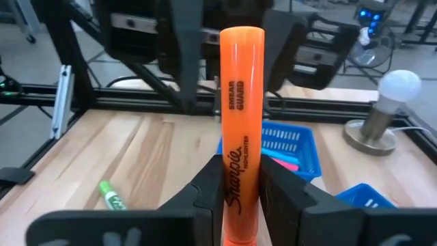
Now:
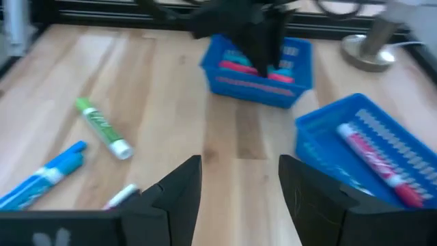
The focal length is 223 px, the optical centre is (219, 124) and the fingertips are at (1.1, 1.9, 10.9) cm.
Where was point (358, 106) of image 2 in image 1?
[364, 196]
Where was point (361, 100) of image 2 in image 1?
[367, 190]
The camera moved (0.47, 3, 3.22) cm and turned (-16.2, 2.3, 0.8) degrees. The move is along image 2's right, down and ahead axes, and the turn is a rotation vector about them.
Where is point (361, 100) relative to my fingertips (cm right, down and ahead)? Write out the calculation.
Same point in image 1: (367, 190)
Lens distortion: small, but the point shifts too little to triangulate reliably
Depth by eye ≈ 28.1 cm
Right of the camera ≈ 18.1 cm
Down from the camera ≈ -3.1 cm
Offset = (right, down, depth) - fingertips = (18.1, -3.1, 28.1) - (1.1, 1.9, 10.9) = (17.0, -5.0, 17.2) cm
Between the fingers? no
